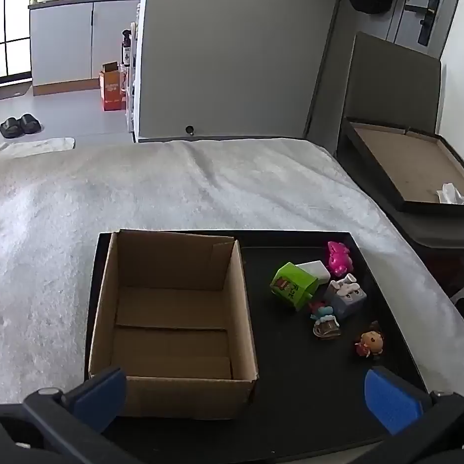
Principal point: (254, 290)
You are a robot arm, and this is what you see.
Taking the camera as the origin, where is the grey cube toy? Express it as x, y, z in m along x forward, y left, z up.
(0.463, -0.128, -0.019)

